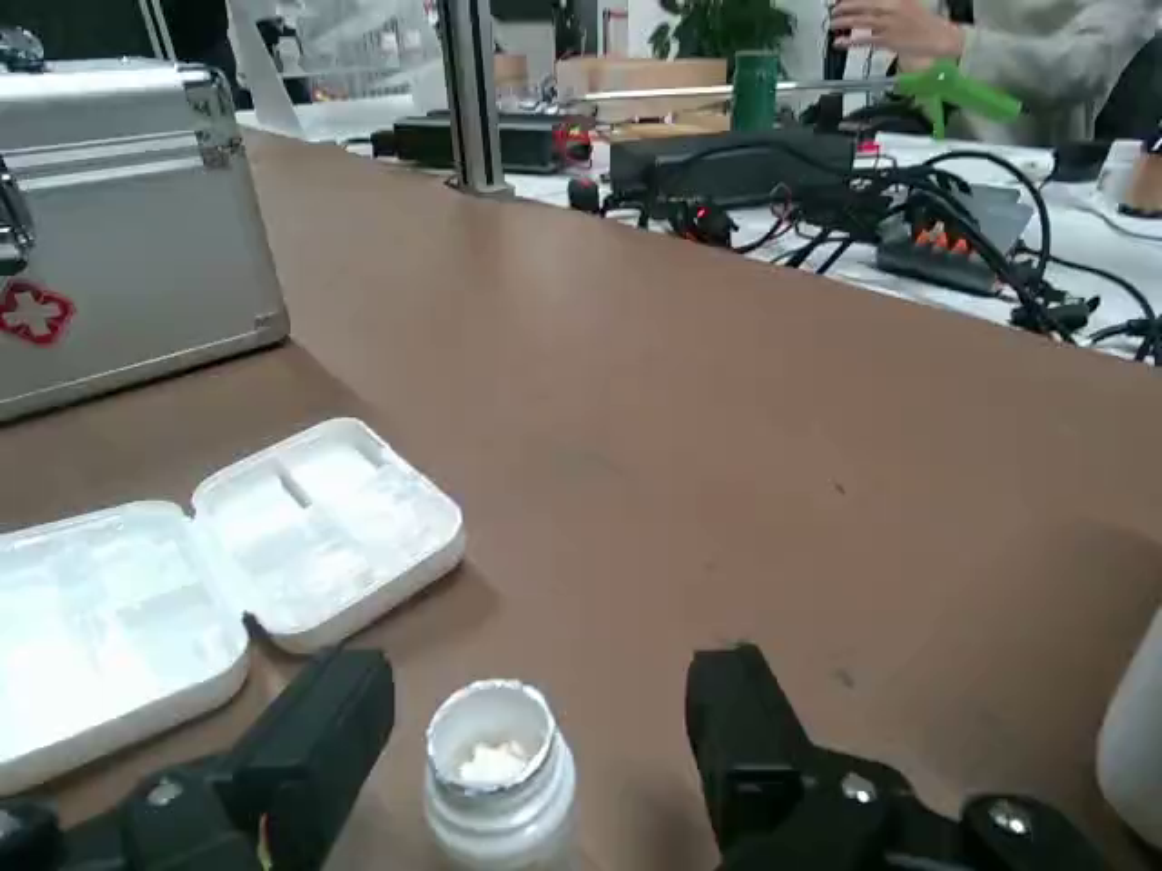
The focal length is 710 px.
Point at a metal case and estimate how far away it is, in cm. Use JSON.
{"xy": [138, 276], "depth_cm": 37.3}
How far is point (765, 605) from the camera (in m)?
0.24
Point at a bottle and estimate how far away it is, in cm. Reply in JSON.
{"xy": [502, 775], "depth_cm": 14.5}
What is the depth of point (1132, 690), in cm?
16.7
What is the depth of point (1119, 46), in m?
1.21
